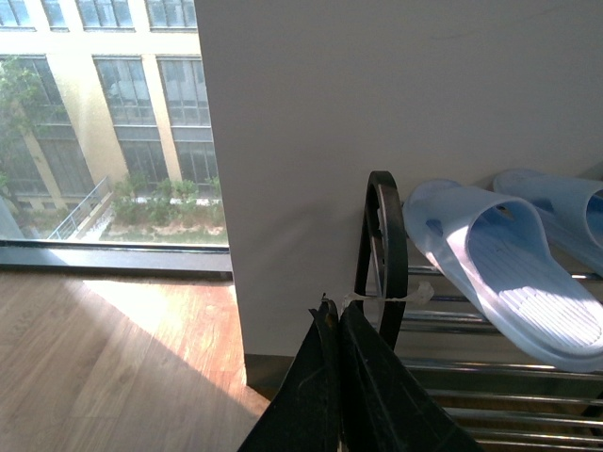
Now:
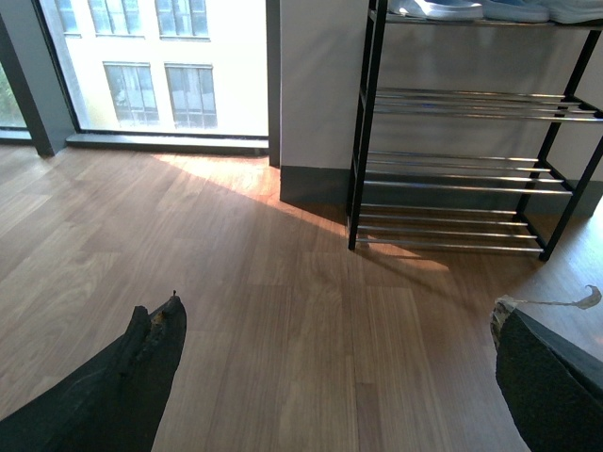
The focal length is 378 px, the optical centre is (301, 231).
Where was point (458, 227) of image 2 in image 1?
hidden
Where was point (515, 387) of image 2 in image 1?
on the gripper
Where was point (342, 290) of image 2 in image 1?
hidden
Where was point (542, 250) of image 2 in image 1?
hidden
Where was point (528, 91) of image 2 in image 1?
hidden
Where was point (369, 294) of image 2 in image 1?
hidden
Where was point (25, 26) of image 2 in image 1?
out of view
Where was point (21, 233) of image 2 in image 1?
out of view
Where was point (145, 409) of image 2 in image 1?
on the gripper
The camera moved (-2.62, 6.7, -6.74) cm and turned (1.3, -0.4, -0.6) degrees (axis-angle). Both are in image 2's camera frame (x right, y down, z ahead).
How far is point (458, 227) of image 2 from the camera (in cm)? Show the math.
Match in image 1: hidden, so can't triangulate
Estimated depth: about 105.6 cm
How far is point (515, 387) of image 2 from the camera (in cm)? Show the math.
Match in image 1: it moves with the camera, so can't triangulate
Estimated depth: about 8.7 cm
